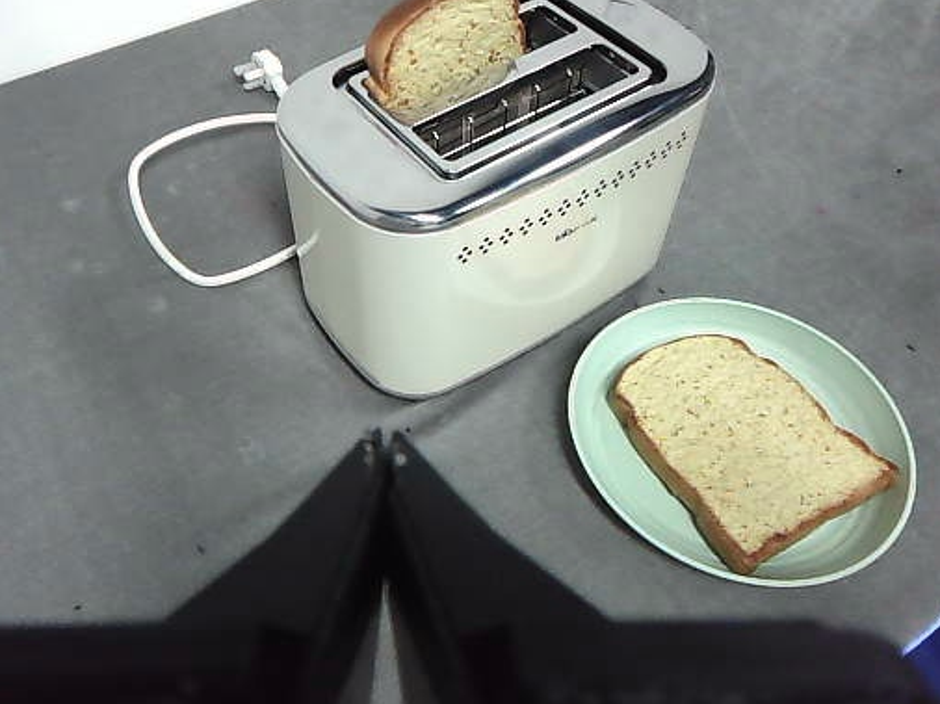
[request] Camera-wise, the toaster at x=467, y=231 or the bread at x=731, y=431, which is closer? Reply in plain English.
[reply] Of the two, the toaster at x=467, y=231 and the bread at x=731, y=431, the one nearest the camera is the toaster.
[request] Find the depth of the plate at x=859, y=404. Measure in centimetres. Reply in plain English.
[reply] In camera coordinates, the plate at x=859, y=404 has a depth of 53.8 centimetres.
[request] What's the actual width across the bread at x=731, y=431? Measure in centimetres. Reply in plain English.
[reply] The bread at x=731, y=431 is roughly 13.6 centimetres across.
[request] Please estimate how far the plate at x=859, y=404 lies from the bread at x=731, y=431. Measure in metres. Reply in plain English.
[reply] The vector from the plate at x=859, y=404 to the bread at x=731, y=431 has a length of 0.099 metres.
